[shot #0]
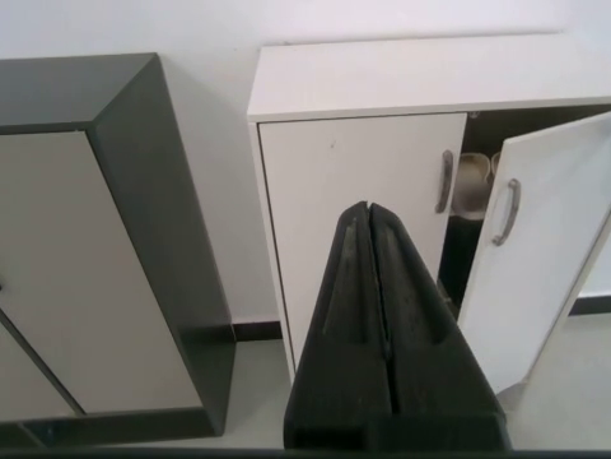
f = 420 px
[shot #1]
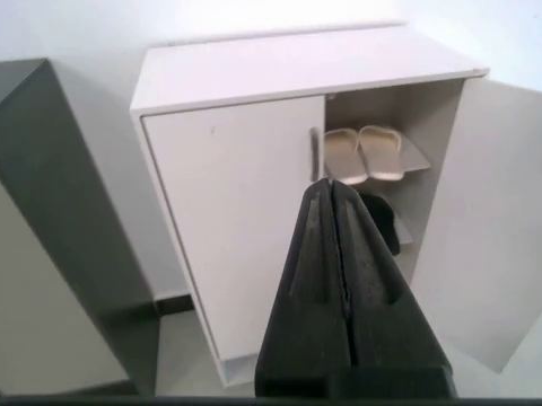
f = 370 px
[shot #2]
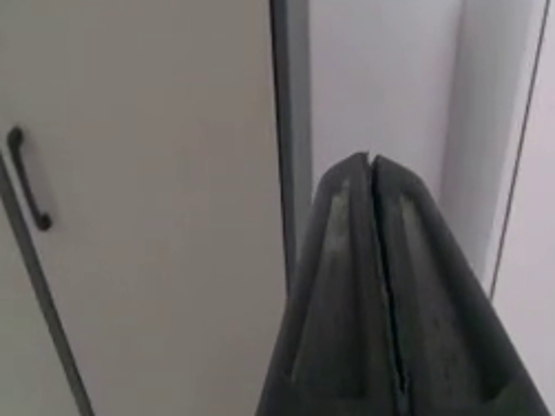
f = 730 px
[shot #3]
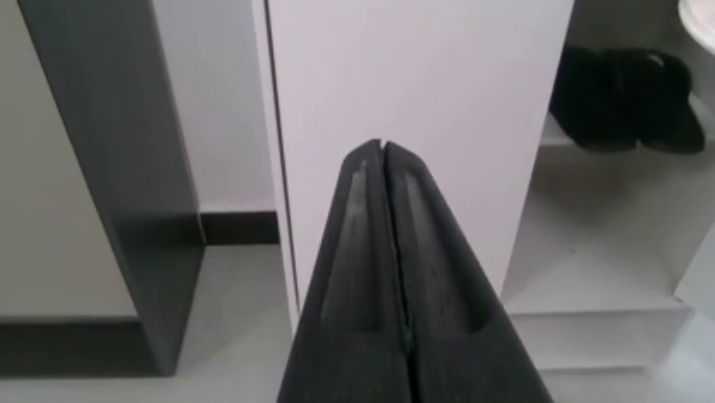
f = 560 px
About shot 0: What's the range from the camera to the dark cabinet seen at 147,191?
It's 699 mm away.
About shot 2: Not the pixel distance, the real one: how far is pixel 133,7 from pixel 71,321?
About 401 mm apart.
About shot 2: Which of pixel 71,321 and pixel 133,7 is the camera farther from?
Farther: pixel 71,321
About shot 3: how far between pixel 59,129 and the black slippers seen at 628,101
It comes to 647 mm.
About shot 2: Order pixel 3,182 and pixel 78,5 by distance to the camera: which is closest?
Pixel 78,5, by the look of it.
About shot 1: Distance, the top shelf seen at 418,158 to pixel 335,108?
Around 237 mm, point to point.
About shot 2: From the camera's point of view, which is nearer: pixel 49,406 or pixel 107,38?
Should be pixel 107,38.
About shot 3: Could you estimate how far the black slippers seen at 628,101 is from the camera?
Somewhere near 709 mm.
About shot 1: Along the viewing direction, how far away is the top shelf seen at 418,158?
Approximately 793 mm.
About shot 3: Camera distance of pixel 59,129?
Maybe 567 mm.
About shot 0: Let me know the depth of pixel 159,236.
The camera is 743 mm from pixel 159,236.
